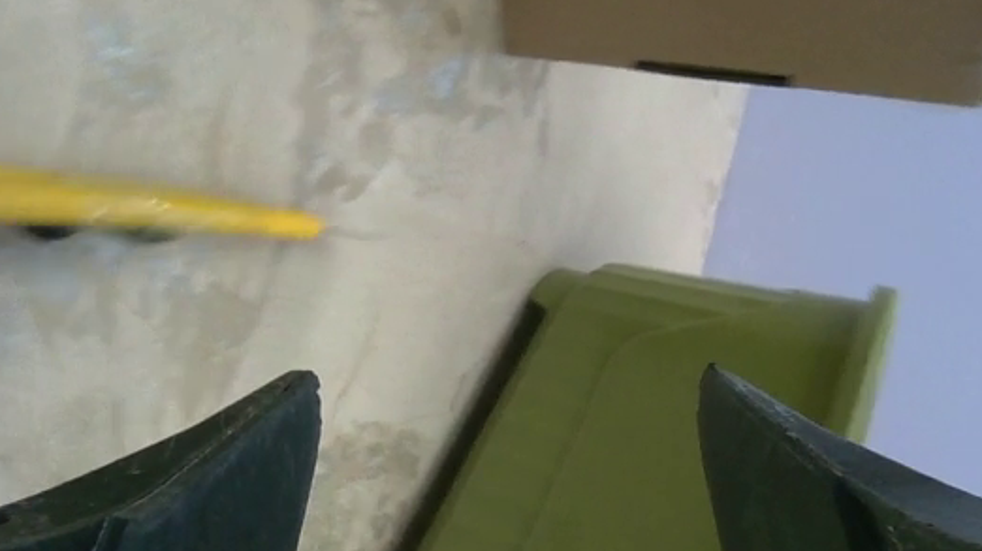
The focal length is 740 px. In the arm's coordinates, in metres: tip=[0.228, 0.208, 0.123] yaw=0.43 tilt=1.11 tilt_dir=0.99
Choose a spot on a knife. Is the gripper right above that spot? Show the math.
Knife: at (104, 202)
Where the gripper would land: (164, 287)
Error right in the picture ≈ -0.015 m
Error up in the picture ≈ 0.028 m
Picture right, in the arm's axes = (cos(yaw), sin(yaw)) = (cos(0.43), sin(0.43)) = (0.909, 0.417)
Picture up, in the arm's axes = (-sin(yaw), cos(yaw)) = (-0.417, 0.909)
Move = error right × picture right + error up × picture up = -0.015 × (0.909, 0.417) + 0.028 × (-0.417, 0.909) = (-0.025, 0.019) m
Goal = tip + move = (0.228, 0.208) + (-0.025, 0.019) = (0.203, 0.227) m
Length of the move = √((-0.025)² + 0.019²) = 0.031 m
Lined up (within 0.02 m)? 0.031 ≥ 0.02, so no
